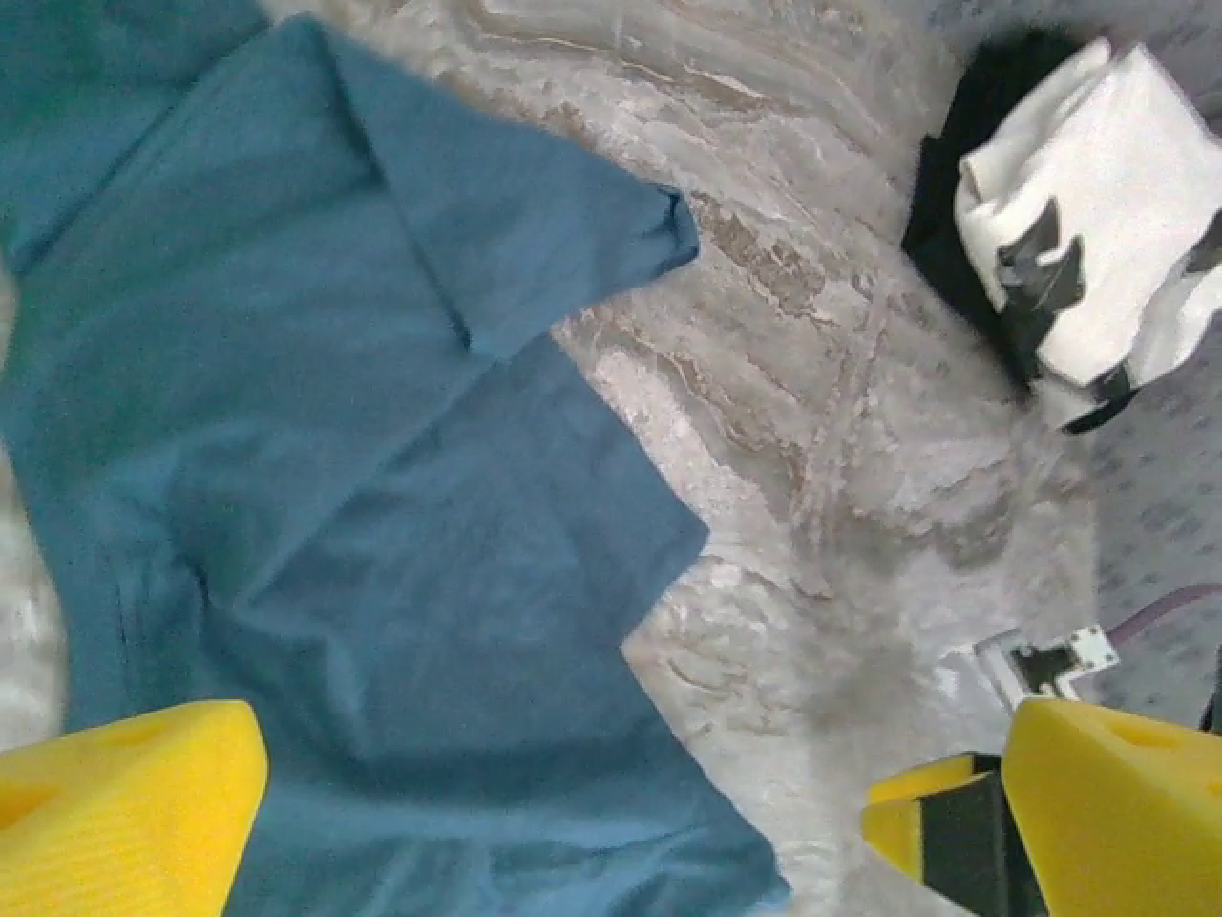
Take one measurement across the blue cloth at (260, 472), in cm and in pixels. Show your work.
True span ≈ 25.7 cm
Edges: (27, 504), (619, 423)
Span in pixels = sqrt((619 - 27)^2 + (504 - 423)^2) = 598 px
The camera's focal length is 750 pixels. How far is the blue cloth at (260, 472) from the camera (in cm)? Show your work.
Depth = focal length * true span / span in pixels = 750 * 25.7 / 598 = 32.2 cm
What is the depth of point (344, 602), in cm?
31.4
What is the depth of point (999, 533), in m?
0.603
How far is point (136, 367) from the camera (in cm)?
27.6
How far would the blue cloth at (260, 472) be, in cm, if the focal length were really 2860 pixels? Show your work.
Depth = focal length * true span / span in pixels = 2860 * 25.7 / 598 = 122.9 cm
